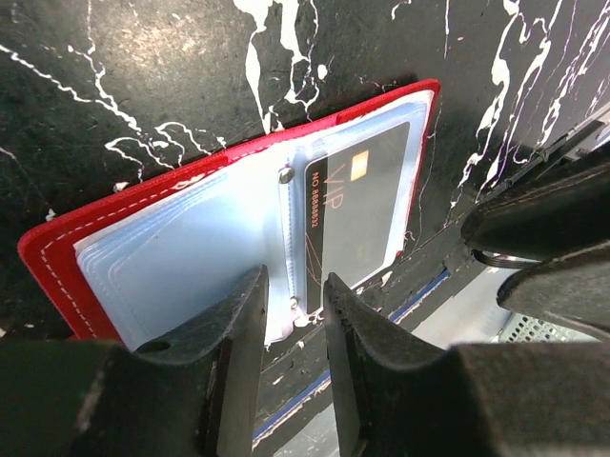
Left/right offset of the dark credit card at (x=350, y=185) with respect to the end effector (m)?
Maybe 0.022 m right.

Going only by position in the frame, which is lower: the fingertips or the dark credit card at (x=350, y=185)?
In the frame, the fingertips appear lower than the dark credit card at (x=350, y=185).

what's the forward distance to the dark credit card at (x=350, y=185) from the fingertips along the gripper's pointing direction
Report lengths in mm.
It's 26 mm.

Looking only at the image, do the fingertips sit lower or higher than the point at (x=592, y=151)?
The fingertips are lower in the image.

